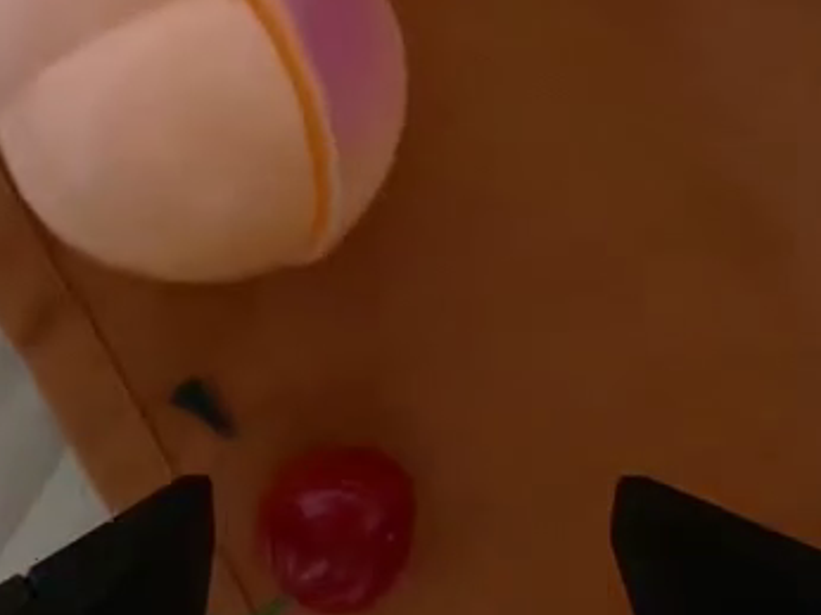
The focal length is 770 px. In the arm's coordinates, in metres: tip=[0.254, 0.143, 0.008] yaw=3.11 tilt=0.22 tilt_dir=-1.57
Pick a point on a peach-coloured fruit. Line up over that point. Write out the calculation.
Peach-coloured fruit: pixel (183, 98)
Spot straight below the gripper: (412, 501)
Offset right in the image ≈ -0.026 m
Offset up in the image ≈ 0.052 m
Image right, in the arm's axes = (cos(yaw), sin(yaw)) = (cos(3.11), sin(3.11)) = (-1.000, 0.032)
Image up, in the arm's axes = (-sin(yaw), cos(yaw)) = (-0.032, -1.000)
Move = offset right · image right + offset up · image up = -0.026 · (-1.000, 0.032) + 0.052 · (-0.032, -1.000) = (0.024, -0.053) m
Goal = tip + move = (0.254, 0.143) + (0.024, -0.053) = (0.278, 0.090) m
Length of the move = √(0.024² + (-0.053)²) = 0.058 m
Lined up to begin with (within 0.02 m)? 0.058 ≥ 0.02, so no
